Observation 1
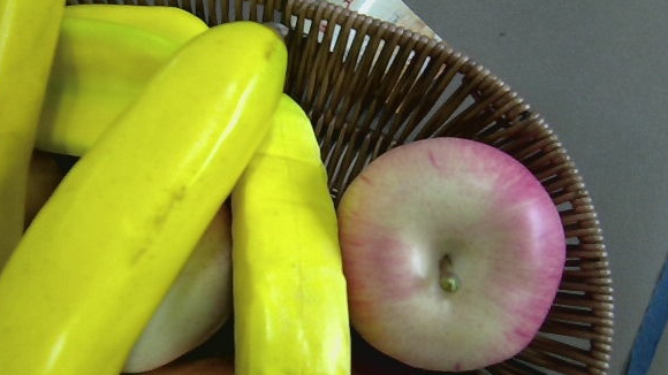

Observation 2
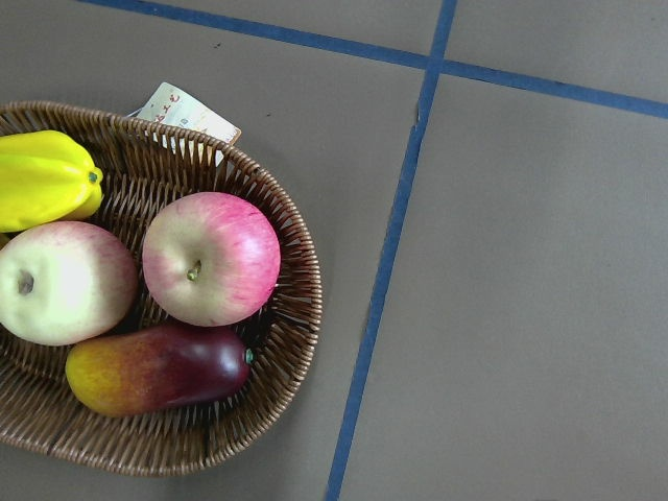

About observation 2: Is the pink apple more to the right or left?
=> Left
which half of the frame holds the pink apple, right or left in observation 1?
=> Right
